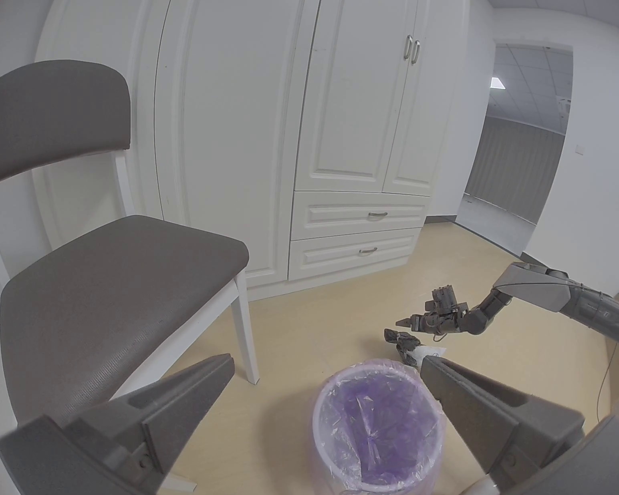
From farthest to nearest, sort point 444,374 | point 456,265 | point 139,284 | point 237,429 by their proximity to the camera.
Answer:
point 456,265 → point 237,429 → point 139,284 → point 444,374

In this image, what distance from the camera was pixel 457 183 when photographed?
202.4 cm

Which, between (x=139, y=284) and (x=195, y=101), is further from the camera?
(x=195, y=101)

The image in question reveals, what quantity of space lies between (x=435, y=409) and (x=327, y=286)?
0.72 meters

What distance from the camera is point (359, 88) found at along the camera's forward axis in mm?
579

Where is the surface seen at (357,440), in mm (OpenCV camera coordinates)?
(95, 410, 328)

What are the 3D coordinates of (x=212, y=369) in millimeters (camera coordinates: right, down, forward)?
(-41, 50, 75)

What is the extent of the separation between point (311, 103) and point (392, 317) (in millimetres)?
853

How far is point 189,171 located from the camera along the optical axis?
0.51 metres

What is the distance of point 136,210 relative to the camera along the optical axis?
47.9 centimetres

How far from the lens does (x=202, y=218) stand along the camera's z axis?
58.2cm

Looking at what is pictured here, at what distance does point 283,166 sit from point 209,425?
29.71 inches

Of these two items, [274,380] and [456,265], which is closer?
[274,380]

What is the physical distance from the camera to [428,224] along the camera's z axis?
2.08 m

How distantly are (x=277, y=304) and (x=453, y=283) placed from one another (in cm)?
104.3

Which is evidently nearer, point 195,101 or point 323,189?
point 195,101

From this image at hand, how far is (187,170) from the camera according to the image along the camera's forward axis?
0.50m

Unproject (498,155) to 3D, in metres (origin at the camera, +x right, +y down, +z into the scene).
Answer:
(5.571, -2.853, 4.449)

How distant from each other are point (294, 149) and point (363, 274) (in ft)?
2.37

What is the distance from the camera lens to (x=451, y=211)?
2222 millimetres

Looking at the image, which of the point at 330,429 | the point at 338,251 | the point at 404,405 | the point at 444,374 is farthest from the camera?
the point at 338,251

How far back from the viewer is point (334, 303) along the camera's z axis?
87.1 cm

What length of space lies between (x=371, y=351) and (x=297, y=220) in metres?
0.53
